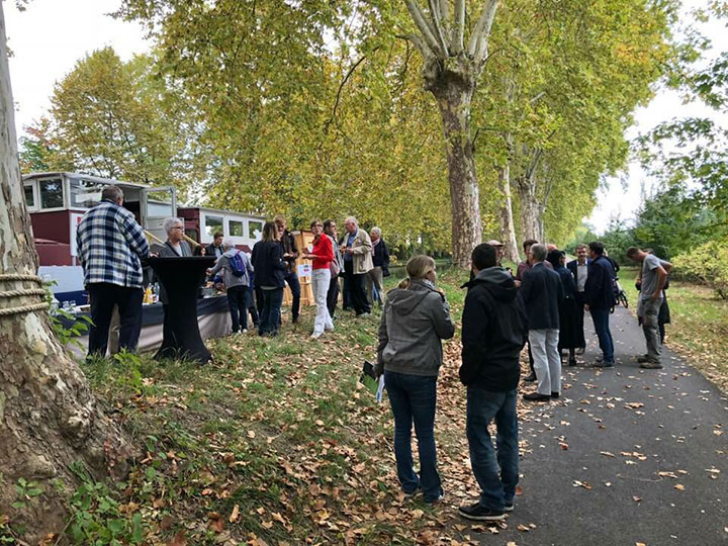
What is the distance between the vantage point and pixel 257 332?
30.0 ft

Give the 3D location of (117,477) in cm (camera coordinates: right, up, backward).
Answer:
(-159, -132, -354)

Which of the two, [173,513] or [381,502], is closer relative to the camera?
[173,513]

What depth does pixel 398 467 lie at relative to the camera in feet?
15.3

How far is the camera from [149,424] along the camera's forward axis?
13.6ft

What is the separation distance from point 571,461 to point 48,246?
12.6 metres

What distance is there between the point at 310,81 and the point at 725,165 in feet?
30.3

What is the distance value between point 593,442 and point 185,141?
30101 mm

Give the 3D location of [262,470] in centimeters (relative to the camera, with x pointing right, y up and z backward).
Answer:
(-80, -155, -430)

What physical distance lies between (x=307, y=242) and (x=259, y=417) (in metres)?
9.91

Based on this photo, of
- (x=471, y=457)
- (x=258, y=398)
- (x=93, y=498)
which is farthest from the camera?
(x=258, y=398)

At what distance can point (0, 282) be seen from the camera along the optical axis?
3.20 metres

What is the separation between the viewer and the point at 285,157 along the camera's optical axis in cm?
1402

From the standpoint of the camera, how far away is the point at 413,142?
18.7 meters

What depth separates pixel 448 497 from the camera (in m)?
4.80

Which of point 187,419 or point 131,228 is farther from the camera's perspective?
point 131,228

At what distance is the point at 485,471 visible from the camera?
434 cm

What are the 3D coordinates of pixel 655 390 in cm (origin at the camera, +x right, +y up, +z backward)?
(422, -170, -792)

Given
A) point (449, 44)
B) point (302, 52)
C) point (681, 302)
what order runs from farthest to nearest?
point (681, 302), point (449, 44), point (302, 52)

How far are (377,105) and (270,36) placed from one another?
4061 millimetres

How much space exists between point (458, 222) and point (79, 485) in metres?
13.1

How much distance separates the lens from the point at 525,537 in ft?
13.5

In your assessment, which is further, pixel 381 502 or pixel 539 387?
pixel 539 387
